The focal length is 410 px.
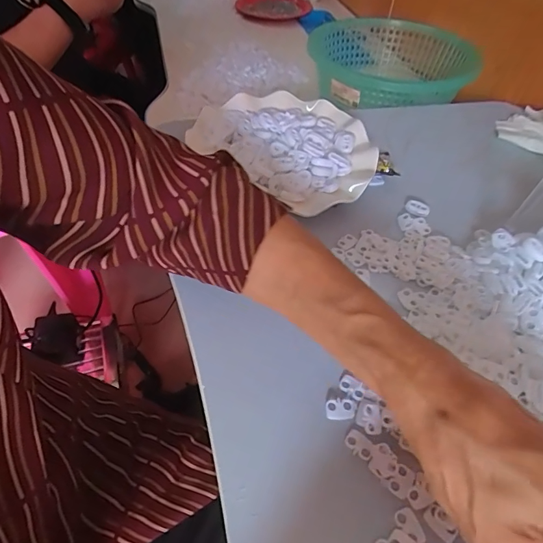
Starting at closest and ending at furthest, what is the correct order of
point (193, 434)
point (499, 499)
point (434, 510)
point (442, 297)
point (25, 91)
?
point (499, 499) < point (25, 91) < point (434, 510) < point (442, 297) < point (193, 434)

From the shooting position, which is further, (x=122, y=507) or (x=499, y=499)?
(x=122, y=507)

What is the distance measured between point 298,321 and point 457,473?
110mm

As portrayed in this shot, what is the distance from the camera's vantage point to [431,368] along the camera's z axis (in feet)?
0.631

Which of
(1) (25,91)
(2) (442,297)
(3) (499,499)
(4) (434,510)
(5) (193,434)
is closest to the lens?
(3) (499,499)

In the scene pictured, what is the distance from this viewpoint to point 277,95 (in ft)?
1.485

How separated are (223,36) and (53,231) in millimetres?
799

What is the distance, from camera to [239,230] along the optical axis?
0.256 meters

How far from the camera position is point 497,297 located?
314mm

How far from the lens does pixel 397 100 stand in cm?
52.2

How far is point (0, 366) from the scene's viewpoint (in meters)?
0.232

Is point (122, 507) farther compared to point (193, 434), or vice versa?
point (193, 434)

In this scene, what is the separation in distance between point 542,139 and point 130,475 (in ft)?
1.801

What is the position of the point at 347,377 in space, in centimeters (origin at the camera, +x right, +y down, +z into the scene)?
(5.2, 7.2, 27.6)

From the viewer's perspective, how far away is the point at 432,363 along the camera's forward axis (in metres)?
0.194

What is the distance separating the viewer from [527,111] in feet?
1.668

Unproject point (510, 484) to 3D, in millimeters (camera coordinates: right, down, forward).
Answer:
(93, 83, 160)

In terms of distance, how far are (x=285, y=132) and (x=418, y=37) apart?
1.271 feet

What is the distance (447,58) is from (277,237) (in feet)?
1.777

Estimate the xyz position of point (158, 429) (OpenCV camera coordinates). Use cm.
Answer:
(-10.9, 15.1, 39.3)

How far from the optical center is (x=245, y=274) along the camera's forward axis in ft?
0.843

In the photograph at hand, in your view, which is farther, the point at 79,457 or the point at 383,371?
the point at 79,457

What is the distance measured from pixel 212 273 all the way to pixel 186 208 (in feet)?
0.156
